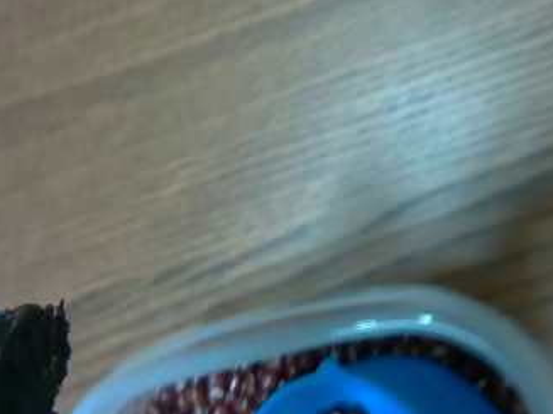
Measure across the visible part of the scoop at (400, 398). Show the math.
Actual size ~ 6.4 cm
Edges: (269, 398), (484, 398)
Size in pixels = 484 - 269 = 215 px
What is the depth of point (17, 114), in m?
0.266
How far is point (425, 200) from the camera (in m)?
0.217
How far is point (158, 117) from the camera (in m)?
0.248
